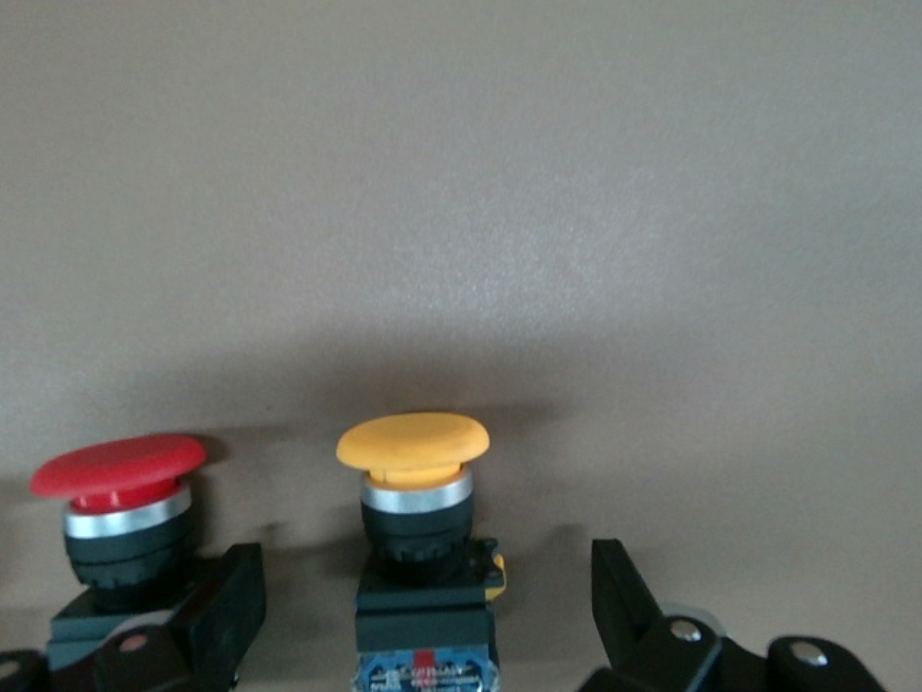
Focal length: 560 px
- To grab the red cap at [120, 470], should the operator jog the gripper to the left or right, as seen in the camera image?
= left
- Which side of the red cap at [120, 470], left or right from the camera's view, is nearer to the yellow cap at [414, 447] for a hand to reach in?
= right
